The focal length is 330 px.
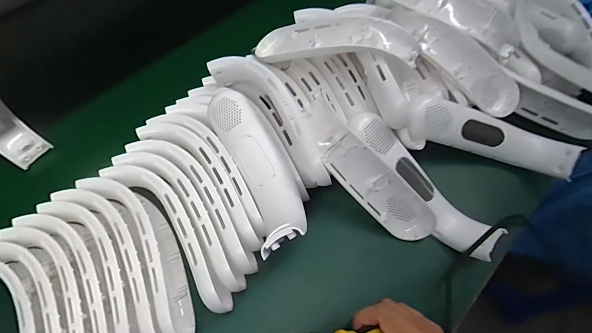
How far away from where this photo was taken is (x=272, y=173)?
0.33 meters

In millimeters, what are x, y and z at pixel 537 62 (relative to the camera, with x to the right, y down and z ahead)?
(319, -138, 429)

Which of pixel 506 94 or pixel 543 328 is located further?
pixel 543 328

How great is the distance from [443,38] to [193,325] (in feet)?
1.40

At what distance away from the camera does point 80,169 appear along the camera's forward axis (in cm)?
52.5

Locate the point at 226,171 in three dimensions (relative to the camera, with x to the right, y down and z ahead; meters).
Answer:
(-0.075, 0.006, 0.350)

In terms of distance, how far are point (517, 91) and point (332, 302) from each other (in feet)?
1.12

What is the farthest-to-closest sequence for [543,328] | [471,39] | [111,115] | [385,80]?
1. [543,328]
2. [111,115]
3. [471,39]
4. [385,80]

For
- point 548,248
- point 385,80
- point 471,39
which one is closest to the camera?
point 385,80

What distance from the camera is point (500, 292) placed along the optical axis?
85.5 cm

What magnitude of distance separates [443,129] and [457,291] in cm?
18.0

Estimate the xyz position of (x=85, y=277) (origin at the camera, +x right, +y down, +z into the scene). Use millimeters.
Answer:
(-192, 101, 299)

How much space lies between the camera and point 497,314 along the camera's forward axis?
0.92 metres

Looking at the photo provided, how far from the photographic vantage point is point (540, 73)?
0.42m

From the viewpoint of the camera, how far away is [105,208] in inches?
12.97

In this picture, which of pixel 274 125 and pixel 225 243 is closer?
pixel 225 243

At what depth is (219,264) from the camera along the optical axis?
30.7 centimetres

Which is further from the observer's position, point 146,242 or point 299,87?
point 299,87

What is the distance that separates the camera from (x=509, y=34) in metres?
0.41

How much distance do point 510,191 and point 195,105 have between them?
16.97 inches

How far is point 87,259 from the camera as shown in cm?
30.6

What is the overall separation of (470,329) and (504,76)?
2.923 feet

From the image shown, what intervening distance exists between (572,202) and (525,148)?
0.966 feet
